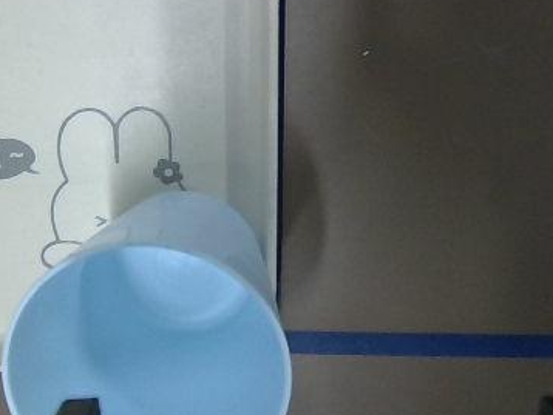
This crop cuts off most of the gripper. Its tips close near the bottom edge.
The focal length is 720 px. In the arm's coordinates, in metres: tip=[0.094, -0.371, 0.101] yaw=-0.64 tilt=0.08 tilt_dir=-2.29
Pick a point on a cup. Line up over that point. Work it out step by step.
Cup: pixel (155, 321)
Spot straight below the gripper: (307, 248)
Gap right in the image ≈ -0.058 m
Gap up in the image ≈ -0.024 m
Image right, in the arm's axes = (cos(yaw), sin(yaw)) = (cos(-0.64), sin(-0.64)) = (0.802, -0.597)
Image up, in the arm's axes = (-sin(yaw), cos(yaw)) = (0.597, 0.802)
Move = gap right * image right + gap up * image up = -0.058 * (0.802, -0.597) + (-0.024) * (0.597, 0.802) = (-0.061, 0.015) m
Goal = tip + move = (0.094, -0.371) + (-0.061, 0.015) = (0.033, -0.356) m
Length of the move = sqrt((-0.061)^2 + 0.015^2) = 0.063 m
Lined up before moving (within 0.02 m)? 0.063 >= 0.02, so no
